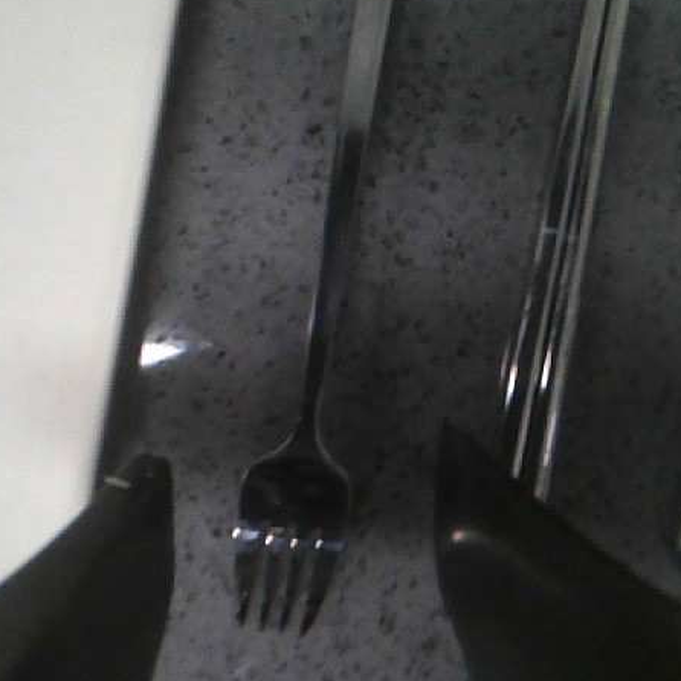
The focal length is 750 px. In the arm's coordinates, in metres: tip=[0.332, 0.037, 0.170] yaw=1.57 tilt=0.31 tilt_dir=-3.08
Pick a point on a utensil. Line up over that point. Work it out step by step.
Utensil: pixel (293, 503)
Spot straight below the gripper: (316, 427)
Error right in the picture ≈ -0.005 m
Error up in the picture ≈ -0.017 m
Picture right, in the arm's axes = (cos(yaw), sin(yaw)) = (cos(1.57), sin(1.57)) = (0.001, 1.000)
Picture up, in the arm's axes = (-sin(yaw), cos(yaw)) = (-1.000, 0.001)
Move = error right × picture right + error up × picture up = -0.005 × (0.001, 1.000) + (-0.017) × (-1.000, 0.001) = (0.017, -0.005) m
Goal = tip + move = (0.332, 0.037) + (0.017, -0.005) = (0.349, 0.032) m
Distance to move = √(0.017² + (-0.005)²) = 0.018 m
Lined up to begin with (within 0.02 m)? 0.018 < 0.02, so yes
